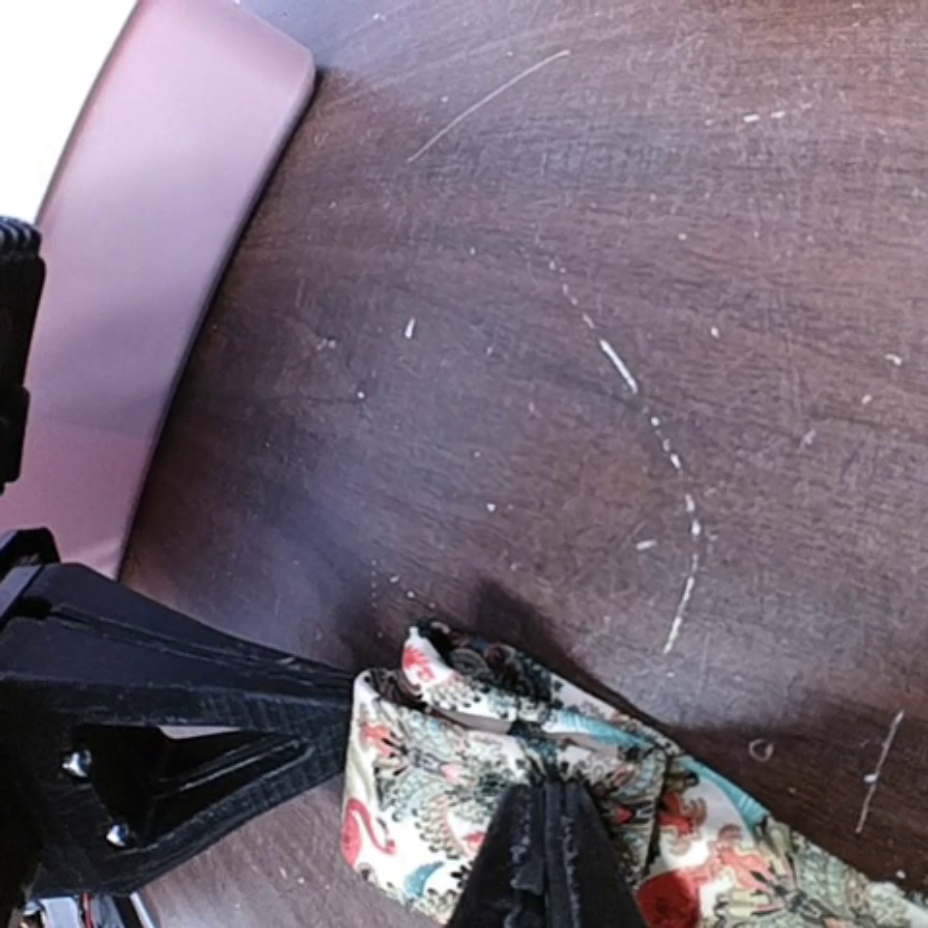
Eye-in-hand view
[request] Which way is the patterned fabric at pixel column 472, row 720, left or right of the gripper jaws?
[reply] Left.
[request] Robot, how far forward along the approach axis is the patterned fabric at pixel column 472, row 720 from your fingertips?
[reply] 0.012 metres.
